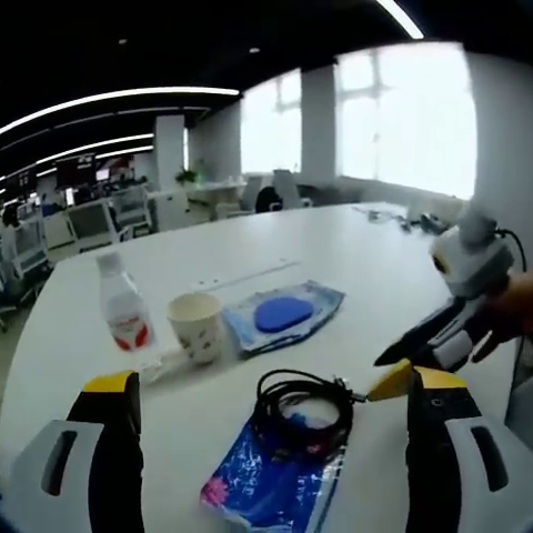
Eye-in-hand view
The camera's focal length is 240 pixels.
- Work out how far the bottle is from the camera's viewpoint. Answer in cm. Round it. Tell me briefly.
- Maybe 22 cm.
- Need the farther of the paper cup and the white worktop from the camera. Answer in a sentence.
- I'd go with the white worktop.
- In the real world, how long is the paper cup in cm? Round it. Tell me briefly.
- close to 10 cm
